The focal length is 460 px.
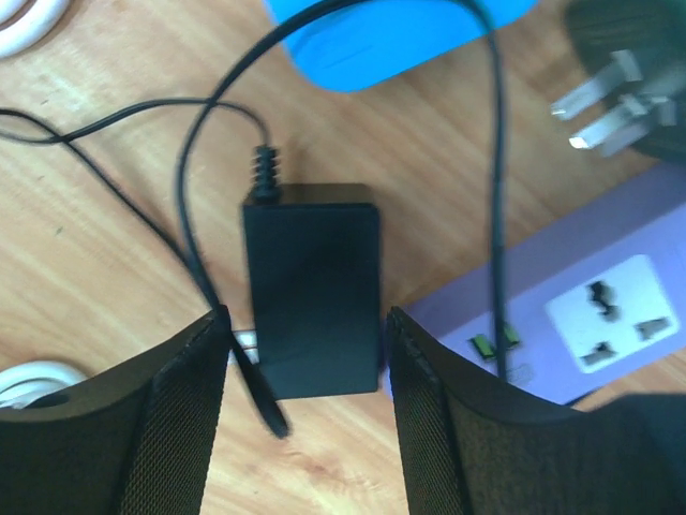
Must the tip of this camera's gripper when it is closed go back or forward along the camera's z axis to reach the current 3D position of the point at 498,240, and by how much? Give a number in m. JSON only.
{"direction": "forward", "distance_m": 0.025}

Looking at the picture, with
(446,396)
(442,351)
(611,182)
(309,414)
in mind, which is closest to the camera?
(446,396)

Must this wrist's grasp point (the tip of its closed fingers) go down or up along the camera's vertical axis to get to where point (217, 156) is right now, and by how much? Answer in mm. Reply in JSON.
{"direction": "up", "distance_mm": 55}

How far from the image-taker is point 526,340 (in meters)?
0.157

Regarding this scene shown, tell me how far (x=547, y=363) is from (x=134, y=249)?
0.157 m

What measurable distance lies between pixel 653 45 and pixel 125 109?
0.493ft

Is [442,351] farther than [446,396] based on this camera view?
Yes

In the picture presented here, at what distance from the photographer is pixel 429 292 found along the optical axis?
184mm

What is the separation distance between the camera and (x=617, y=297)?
0.497ft

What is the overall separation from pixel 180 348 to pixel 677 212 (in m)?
0.147

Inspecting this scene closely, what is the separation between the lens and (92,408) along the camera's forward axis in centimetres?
6.6

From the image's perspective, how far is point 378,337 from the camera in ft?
0.517

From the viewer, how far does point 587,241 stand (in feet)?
0.503

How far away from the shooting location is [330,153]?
0.535ft

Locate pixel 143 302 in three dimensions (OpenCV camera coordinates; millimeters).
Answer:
(-81, 18, 184)

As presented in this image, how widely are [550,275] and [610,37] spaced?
0.070 metres

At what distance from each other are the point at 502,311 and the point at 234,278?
0.100 meters

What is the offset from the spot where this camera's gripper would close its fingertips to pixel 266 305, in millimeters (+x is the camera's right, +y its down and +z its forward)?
(-14, -3, 1)

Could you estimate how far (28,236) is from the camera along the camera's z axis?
0.173 m

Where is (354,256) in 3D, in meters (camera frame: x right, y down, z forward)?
(0.003, 0.000, 0.145)

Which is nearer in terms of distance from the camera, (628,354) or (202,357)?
(202,357)

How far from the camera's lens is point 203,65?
15.2cm

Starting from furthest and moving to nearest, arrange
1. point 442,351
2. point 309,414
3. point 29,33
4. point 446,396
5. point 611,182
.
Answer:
1. point 309,414
2. point 611,182
3. point 29,33
4. point 442,351
5. point 446,396

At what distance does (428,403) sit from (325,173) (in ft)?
0.333

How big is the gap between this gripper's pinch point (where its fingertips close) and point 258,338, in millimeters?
20

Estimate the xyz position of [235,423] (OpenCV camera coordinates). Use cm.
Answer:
(-4.9, 7.5, 20.8)

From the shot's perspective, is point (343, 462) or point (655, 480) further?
point (343, 462)
